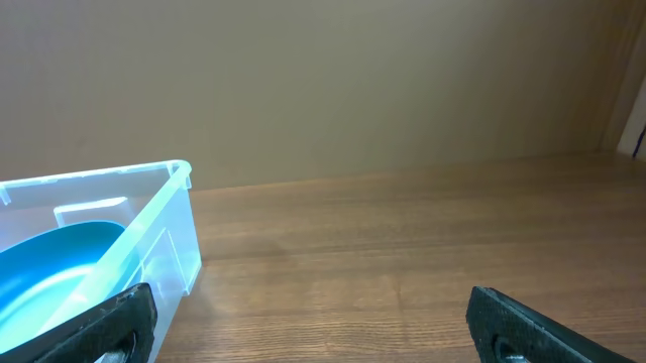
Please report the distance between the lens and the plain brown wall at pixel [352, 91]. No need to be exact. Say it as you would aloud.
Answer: Fifty-seven centimetres
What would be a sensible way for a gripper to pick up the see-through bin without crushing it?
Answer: Grip its rim gently
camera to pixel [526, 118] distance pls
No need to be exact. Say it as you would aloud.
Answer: Sixty centimetres
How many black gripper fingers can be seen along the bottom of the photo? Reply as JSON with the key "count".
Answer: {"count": 2}
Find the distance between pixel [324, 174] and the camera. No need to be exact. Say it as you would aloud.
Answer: Sixty-four centimetres
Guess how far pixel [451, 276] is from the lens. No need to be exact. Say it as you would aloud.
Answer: Thirty-six centimetres
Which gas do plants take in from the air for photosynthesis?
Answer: Carbon dioxide
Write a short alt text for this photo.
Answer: Clear plastic bin on a wooden surface
